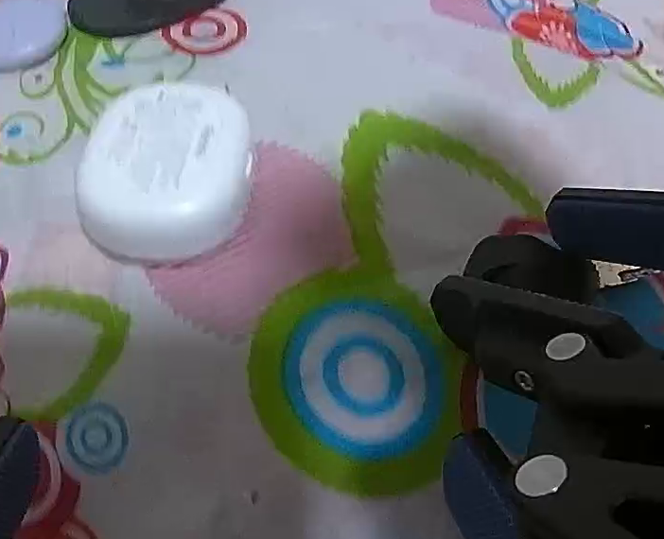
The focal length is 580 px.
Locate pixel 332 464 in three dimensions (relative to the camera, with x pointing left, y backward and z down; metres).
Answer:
(-0.001, -0.122, 0.042)

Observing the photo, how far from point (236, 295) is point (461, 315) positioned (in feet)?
0.177

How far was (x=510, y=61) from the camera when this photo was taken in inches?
7.78

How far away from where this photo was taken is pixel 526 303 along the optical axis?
0.351ft

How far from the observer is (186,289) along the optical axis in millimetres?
141

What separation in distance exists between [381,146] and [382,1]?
0.079m

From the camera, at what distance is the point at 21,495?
0.306 ft

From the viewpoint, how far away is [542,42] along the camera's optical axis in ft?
0.680

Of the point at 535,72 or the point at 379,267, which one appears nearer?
the point at 379,267

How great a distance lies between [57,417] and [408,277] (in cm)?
9.2

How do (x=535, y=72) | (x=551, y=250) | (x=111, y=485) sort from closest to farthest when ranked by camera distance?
1. (x=111, y=485)
2. (x=551, y=250)
3. (x=535, y=72)

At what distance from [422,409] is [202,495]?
5.3 centimetres

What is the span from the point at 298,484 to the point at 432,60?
0.146m

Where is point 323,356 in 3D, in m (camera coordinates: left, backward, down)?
(0.002, -0.135, 0.020)

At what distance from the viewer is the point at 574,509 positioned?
6.1cm

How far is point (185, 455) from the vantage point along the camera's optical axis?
0.120 meters

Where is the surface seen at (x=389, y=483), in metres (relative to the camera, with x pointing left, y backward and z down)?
(-0.014, -0.121, 0.047)

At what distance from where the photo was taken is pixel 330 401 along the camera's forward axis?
13.0 centimetres

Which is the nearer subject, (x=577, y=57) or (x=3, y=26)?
(x=3, y=26)

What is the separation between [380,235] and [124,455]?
0.277 ft

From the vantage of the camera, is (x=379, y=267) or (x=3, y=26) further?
(x=3, y=26)

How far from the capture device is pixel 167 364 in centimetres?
13.0

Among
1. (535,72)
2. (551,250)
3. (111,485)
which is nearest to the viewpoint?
(111,485)
